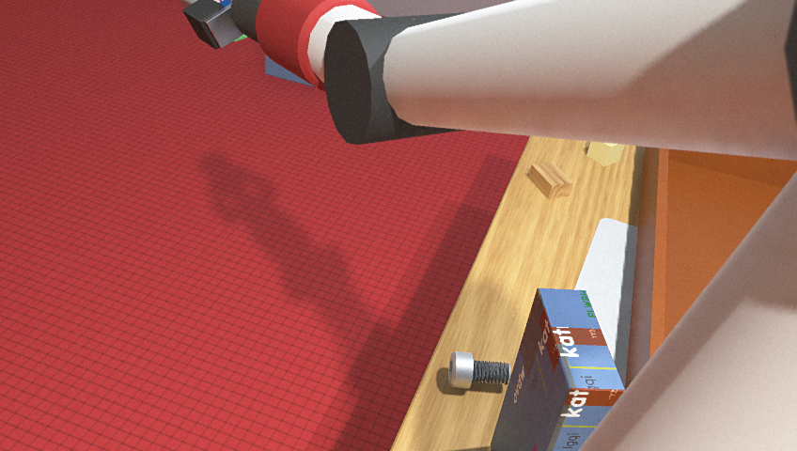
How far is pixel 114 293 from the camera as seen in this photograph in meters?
1.63

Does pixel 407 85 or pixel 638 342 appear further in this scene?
pixel 638 342

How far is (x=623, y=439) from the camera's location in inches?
8.14

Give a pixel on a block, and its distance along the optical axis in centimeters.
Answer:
[605,152], 98.7 centimeters

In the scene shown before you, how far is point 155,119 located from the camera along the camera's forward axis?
2.26 metres

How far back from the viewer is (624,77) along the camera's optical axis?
0.641 feet

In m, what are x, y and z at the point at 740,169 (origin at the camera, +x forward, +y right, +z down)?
(1.004, 0.463, -0.076)

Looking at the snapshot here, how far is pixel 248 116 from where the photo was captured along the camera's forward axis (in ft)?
7.70

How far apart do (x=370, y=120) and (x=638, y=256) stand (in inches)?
20.55

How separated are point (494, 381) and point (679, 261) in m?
0.32

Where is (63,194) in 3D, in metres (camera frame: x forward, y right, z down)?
(1.904, -0.862, -0.081)

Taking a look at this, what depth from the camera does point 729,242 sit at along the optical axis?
87.6cm

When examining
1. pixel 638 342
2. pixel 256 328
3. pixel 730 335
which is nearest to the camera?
pixel 730 335

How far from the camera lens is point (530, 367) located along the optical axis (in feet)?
1.66

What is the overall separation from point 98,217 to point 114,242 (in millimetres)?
116

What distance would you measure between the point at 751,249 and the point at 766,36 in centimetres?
4.6

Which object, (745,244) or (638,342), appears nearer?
(745,244)

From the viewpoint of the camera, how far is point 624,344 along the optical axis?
71.7 centimetres
